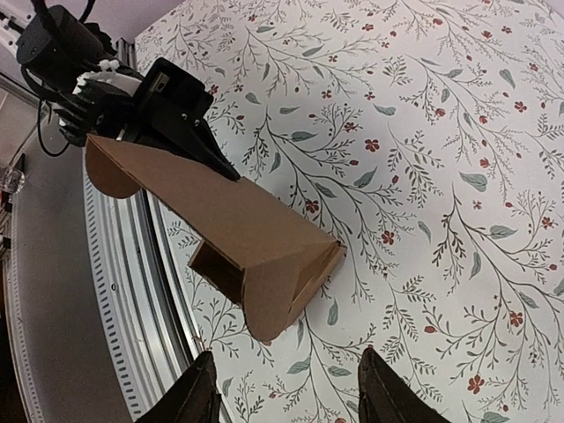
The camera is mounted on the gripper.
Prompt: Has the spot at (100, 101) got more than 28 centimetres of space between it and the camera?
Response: no

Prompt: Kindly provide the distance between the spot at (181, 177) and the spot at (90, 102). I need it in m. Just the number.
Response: 0.07

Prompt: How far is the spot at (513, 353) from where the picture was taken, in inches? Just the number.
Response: 8

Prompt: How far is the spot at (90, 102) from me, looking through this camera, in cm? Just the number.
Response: 13

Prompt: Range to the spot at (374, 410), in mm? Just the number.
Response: 76

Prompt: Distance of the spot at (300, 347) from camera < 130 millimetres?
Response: no

